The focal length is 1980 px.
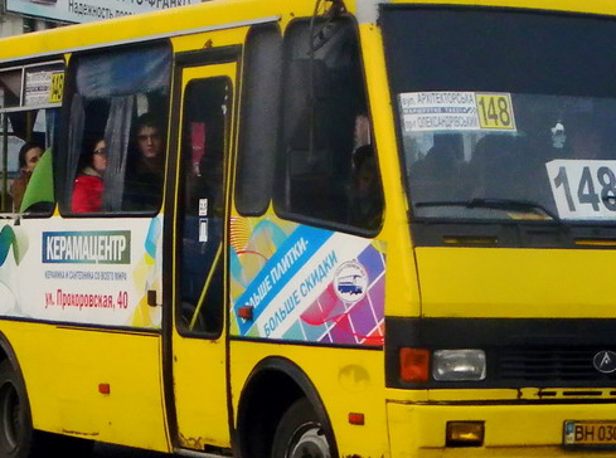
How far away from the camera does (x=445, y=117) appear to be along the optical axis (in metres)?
8.75

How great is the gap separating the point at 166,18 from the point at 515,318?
305cm

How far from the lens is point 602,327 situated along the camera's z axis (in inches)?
342

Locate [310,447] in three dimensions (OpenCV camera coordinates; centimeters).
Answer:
(1, 101, 921)

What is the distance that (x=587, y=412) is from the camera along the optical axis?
864cm

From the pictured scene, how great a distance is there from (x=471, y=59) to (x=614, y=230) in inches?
39.6

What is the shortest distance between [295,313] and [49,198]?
293 cm

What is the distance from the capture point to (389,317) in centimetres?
846

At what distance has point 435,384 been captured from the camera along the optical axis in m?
8.43

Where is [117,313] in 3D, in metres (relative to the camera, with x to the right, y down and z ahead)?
(-1.03, 0.46, 10.74)

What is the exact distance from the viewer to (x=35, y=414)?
38.3 feet

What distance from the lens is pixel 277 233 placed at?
9300 mm

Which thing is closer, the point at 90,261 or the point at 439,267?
the point at 439,267

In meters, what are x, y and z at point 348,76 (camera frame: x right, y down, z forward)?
(0.18, -0.69, 8.90)

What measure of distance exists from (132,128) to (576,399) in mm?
3250

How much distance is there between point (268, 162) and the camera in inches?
371

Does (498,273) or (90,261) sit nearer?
(498,273)

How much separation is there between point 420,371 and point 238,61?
2.15m

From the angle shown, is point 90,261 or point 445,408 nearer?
point 445,408

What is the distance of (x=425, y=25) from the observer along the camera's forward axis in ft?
29.3

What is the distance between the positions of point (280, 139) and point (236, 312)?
0.91 m
